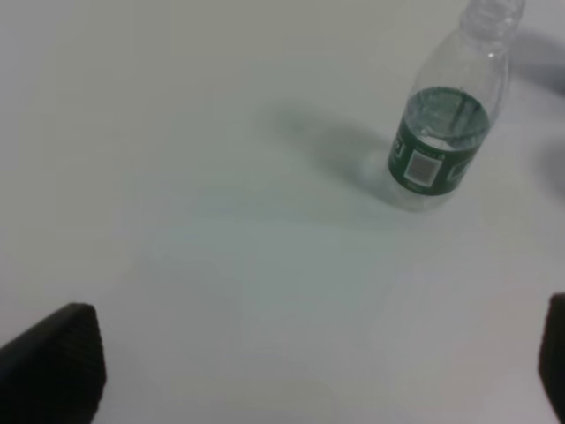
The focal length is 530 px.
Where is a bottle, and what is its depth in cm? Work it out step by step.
Location: (455, 101)
Edge pixels: (414, 85), (497, 116)
Size in the image = √((497 - 414)² + (116 - 85)²) = 89 px
True size ≈ 5.8 cm
Distance = focal length · true size / size in the image = 530 · 5.8 / 89 = 34.5 cm
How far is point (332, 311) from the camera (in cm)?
38.4
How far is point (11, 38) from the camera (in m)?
0.52
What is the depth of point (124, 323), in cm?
37.1
